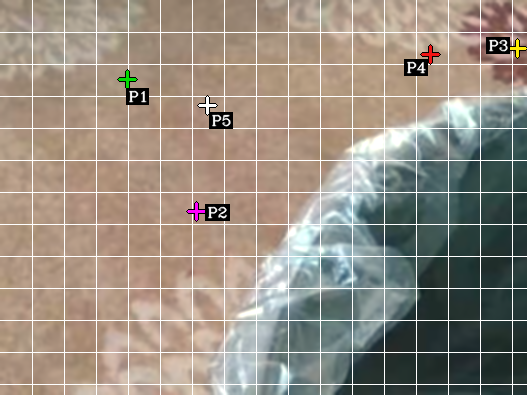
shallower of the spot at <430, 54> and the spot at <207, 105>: The spot at <207, 105>.
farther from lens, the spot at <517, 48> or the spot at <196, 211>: The spot at <517, 48>.
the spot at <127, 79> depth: 73.4 centimeters.
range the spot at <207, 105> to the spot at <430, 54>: 31.5 centimeters.
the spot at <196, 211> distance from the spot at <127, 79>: 19.0 centimeters.
